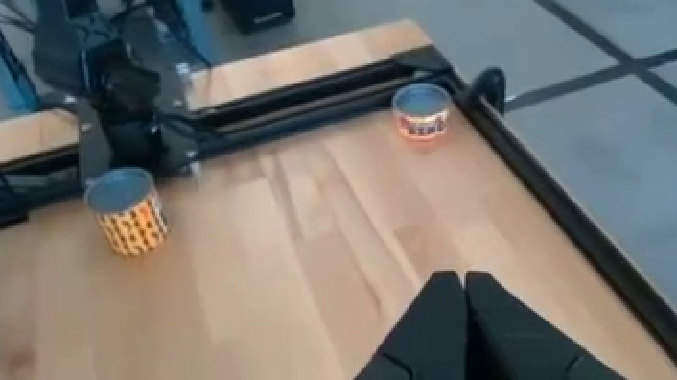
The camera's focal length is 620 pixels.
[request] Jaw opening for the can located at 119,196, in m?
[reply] I'd estimate 0.056 m.
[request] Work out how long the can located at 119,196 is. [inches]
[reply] 3.4 in, roughly.
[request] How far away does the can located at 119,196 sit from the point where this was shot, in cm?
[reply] Roughly 58.6 cm from the viewpoint.
